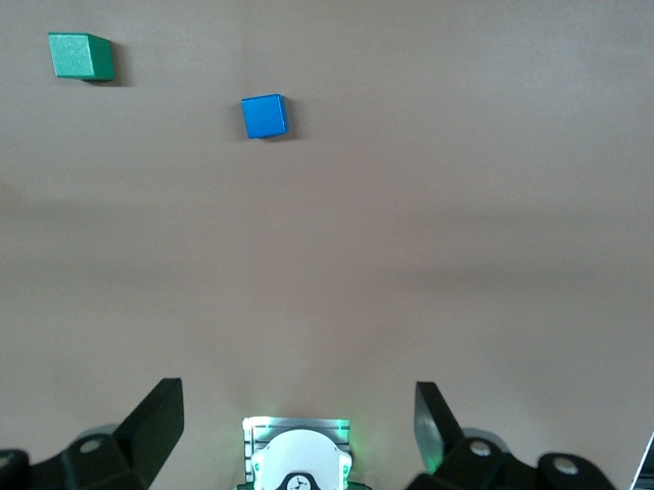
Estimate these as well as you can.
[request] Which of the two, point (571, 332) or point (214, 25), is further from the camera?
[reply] point (571, 332)
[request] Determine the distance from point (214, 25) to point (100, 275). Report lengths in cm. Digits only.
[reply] 40.7
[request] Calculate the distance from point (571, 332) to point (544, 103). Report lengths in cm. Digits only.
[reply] 37.8
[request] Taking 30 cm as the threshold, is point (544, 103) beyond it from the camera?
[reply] yes
